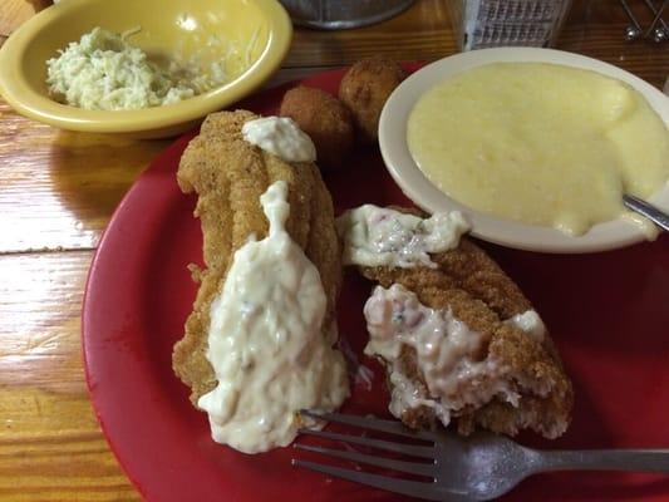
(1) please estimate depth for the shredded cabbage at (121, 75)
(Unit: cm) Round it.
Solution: 56 cm.
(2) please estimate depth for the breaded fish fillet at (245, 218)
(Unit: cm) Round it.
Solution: 45 cm.
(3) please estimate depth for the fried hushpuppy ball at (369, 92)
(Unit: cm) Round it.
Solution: 53 cm.
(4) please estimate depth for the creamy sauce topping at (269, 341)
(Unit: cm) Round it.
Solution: 42 cm.
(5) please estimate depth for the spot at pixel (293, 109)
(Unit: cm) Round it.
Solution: 53 cm.
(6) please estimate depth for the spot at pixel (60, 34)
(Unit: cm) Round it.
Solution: 59 cm.
